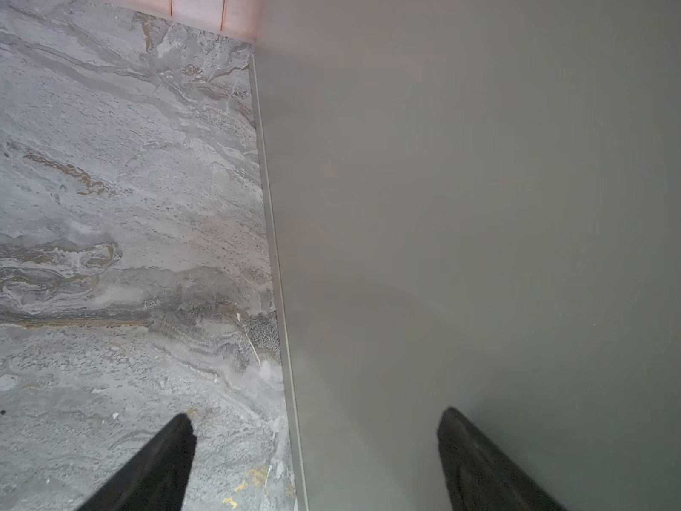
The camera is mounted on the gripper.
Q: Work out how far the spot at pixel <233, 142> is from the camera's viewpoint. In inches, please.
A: about 12.7 in
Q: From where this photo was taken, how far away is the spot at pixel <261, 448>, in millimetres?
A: about 231 mm
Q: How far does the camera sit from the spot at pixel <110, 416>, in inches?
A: about 7.6 in
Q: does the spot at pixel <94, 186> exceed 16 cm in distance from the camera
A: yes
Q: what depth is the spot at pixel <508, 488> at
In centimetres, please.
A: about 6.5 cm
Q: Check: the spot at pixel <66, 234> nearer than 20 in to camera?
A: yes
